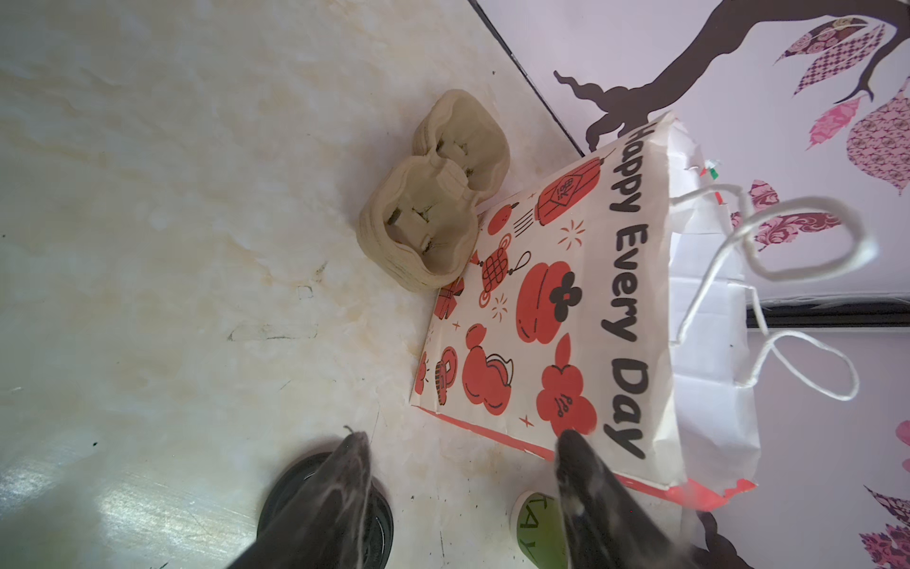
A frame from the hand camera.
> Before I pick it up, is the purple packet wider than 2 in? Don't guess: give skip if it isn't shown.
skip
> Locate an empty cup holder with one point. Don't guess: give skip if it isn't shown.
[434, 197]
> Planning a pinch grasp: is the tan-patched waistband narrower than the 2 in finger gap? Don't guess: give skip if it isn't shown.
skip
